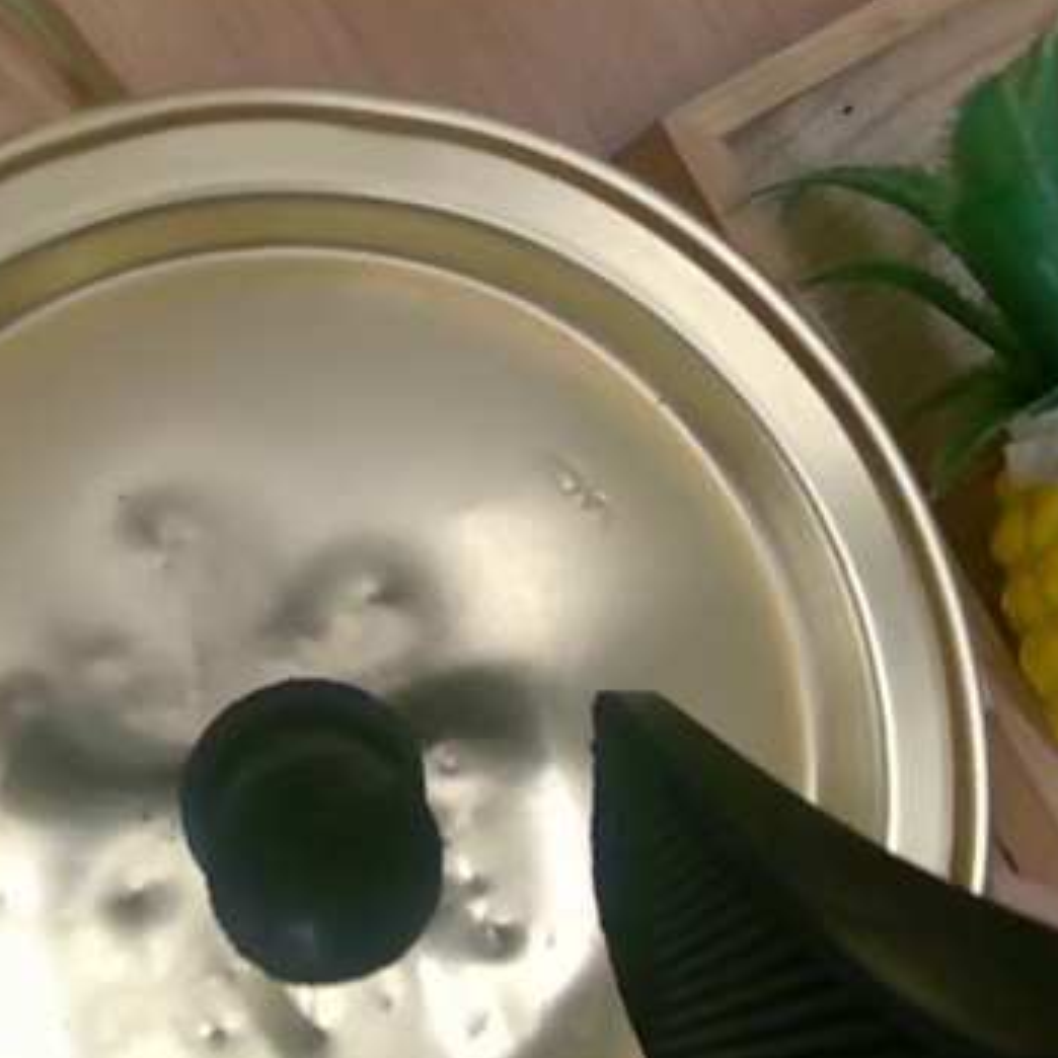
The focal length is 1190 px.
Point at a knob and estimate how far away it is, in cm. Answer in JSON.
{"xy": [308, 828], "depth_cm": 11.3}
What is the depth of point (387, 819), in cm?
11.4
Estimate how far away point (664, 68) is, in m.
0.23
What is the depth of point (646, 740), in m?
0.10
